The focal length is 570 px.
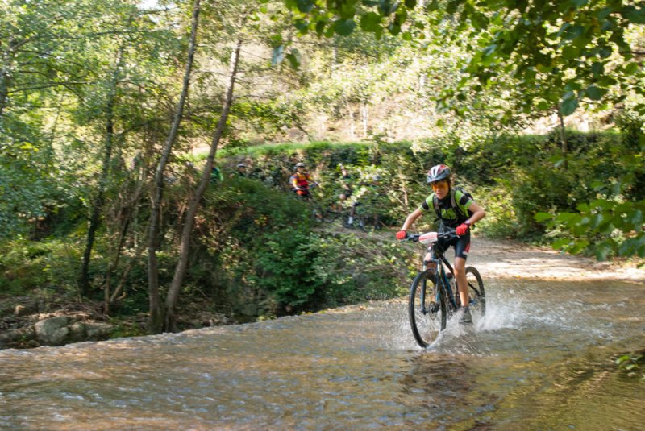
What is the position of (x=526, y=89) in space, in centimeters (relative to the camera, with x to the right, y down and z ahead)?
(253, -157, 711)

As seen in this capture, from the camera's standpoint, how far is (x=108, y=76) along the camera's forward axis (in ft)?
46.1

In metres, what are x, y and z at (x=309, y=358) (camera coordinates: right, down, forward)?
(-0.14, 1.52, 6.08)

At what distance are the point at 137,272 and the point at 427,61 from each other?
10553 millimetres

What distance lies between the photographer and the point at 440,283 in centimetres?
680

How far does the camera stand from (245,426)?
394 cm

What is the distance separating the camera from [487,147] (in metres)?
20.5

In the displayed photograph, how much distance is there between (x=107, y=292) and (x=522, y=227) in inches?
522

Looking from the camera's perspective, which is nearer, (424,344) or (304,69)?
(424,344)

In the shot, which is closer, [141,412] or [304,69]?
[141,412]

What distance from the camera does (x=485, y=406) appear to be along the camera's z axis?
14.2ft

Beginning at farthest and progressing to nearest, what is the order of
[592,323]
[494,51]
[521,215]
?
[521,215] → [592,323] → [494,51]

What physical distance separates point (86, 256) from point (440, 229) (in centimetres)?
1249

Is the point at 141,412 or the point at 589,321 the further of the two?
the point at 589,321

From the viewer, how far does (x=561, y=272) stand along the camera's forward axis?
13.2 metres

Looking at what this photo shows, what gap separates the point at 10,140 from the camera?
12.3 metres

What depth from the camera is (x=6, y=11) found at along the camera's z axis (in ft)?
39.4

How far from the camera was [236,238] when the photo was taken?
1800cm

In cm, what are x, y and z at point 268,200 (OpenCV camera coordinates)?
(-172, -47, 1831)

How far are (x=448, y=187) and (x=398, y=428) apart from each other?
3.75 meters

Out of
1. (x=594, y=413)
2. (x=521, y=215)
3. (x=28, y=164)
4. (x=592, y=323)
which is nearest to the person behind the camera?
(x=594, y=413)

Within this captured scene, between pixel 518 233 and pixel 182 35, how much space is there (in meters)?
12.4

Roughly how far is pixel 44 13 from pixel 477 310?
11.0m
